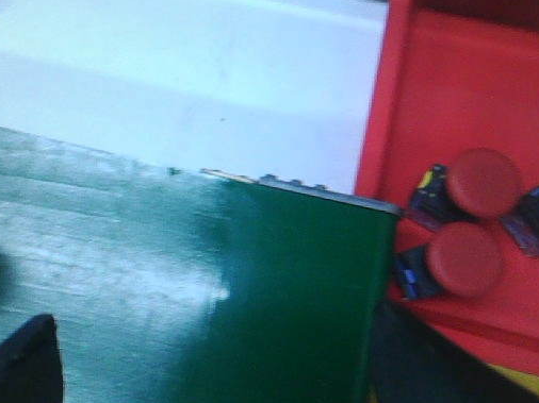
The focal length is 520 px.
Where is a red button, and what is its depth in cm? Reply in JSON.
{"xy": [462, 254], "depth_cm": 26.8}
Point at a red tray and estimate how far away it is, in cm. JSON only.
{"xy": [464, 82], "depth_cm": 36.8}
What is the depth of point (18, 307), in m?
0.281
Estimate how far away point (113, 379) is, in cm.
27.2
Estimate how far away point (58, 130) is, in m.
0.376
